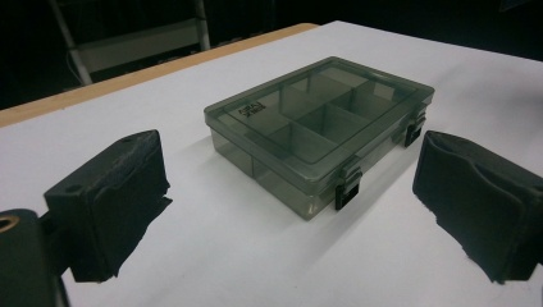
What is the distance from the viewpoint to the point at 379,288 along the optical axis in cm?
17.0

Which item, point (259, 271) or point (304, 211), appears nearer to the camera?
point (259, 271)

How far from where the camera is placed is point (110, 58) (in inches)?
57.54

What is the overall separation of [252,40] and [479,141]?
1.578 ft

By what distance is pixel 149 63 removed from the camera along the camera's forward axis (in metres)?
1.611

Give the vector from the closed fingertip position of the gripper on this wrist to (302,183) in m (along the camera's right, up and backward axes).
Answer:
(0.011, -0.014, -0.074)

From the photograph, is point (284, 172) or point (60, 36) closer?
point (284, 172)

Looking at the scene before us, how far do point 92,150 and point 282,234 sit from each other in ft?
0.706

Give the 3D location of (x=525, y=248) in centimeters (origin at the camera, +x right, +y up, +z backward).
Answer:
(5.6, -2.1, -6.0)

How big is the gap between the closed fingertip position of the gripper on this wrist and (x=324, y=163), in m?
0.088

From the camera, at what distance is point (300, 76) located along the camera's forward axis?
1.065 feet

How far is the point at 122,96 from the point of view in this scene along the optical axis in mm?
373

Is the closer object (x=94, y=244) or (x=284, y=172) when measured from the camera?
(x=94, y=244)

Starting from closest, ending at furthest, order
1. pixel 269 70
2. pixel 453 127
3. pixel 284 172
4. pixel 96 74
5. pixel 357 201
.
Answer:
pixel 284 172 < pixel 357 201 < pixel 453 127 < pixel 269 70 < pixel 96 74

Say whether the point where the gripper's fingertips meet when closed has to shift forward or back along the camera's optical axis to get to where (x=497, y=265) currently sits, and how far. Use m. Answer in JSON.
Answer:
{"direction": "back", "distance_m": 0.048}

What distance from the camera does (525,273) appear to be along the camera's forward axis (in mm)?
63

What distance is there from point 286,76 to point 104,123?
0.219 meters

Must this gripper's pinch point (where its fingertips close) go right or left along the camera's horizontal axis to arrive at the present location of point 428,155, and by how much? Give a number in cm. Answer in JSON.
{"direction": "right", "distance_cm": 3.7}

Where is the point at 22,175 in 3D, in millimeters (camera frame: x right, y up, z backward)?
(-227, -21, -252)

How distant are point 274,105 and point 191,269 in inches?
6.82

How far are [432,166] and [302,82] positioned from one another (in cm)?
26.2

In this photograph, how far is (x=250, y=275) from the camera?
6.97 inches

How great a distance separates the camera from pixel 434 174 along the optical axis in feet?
0.267

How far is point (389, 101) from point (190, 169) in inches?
8.02

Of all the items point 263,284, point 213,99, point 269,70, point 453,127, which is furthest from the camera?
point 269,70

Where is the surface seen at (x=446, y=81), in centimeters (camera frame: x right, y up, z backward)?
(26.3, 10.7, -41.1)

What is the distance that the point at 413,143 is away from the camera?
290 mm
